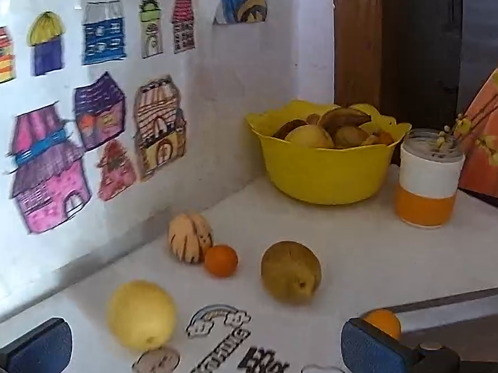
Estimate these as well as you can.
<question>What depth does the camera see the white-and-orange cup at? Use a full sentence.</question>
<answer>Seen from the camera, the white-and-orange cup lies at a depth of 43.4 cm.</answer>
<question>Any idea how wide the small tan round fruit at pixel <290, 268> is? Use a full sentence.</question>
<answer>The real-world width of the small tan round fruit at pixel <290, 268> is close to 5.5 cm.</answer>
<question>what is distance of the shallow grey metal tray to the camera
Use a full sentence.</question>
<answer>The distance between the camera and the shallow grey metal tray comes out to 31.4 cm.</answer>
